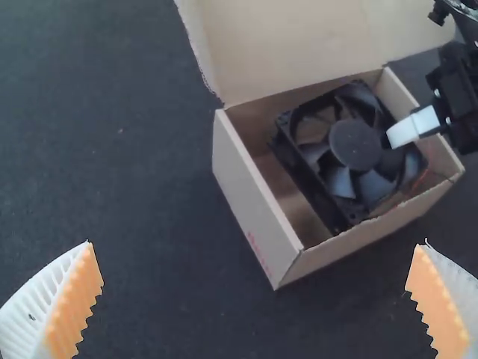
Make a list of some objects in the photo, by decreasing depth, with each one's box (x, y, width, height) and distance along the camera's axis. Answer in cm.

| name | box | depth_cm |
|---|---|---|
| open cardboard box | [176, 0, 289, 289] | 32.0 |
| black cooling fan | [270, 81, 157, 153] | 29.6 |

